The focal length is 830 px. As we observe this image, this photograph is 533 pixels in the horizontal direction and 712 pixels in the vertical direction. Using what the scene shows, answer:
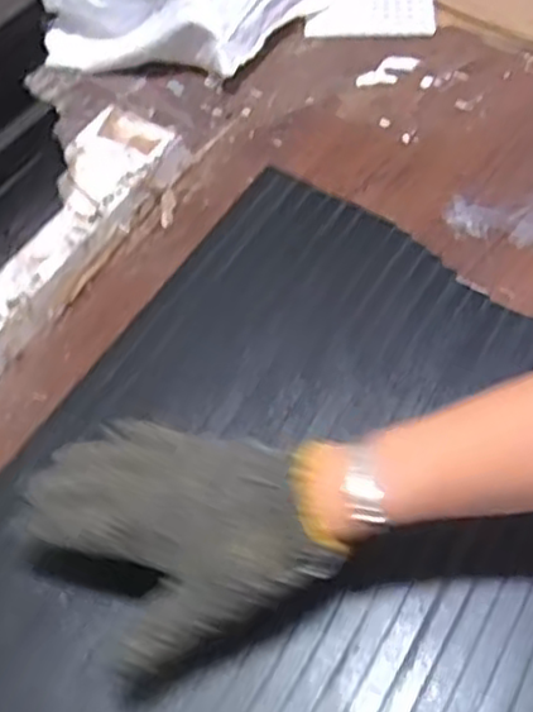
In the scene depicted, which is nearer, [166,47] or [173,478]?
[173,478]

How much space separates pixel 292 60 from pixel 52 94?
23.2cm

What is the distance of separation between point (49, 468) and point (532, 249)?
15.66 inches

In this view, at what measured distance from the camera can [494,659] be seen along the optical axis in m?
0.455

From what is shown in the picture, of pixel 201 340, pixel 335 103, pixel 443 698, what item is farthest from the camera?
pixel 335 103

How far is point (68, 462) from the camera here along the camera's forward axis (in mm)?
503

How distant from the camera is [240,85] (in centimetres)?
79.1

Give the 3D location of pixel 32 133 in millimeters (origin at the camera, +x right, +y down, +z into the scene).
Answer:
(-162, -158, 608)

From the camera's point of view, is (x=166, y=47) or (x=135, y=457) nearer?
(x=135, y=457)

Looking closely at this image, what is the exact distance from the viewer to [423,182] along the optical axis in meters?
0.719

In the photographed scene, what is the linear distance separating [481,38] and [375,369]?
1.424 feet

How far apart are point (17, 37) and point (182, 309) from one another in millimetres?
211

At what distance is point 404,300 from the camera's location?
58.9cm

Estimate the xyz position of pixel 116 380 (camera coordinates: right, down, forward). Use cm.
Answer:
(-9.5, 1.4, 56.2)

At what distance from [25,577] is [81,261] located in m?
0.263

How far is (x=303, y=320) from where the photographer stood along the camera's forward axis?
1.943 feet

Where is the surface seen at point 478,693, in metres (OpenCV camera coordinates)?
(0.116, 0.183, 0.451)

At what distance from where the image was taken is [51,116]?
61.0 cm

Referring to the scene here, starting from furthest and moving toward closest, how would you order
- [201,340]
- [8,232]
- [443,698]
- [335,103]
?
[335,103], [8,232], [201,340], [443,698]

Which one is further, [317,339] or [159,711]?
[317,339]

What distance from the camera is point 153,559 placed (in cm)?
44.5

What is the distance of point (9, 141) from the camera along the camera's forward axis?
1.954 ft

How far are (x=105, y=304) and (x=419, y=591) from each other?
1.142ft
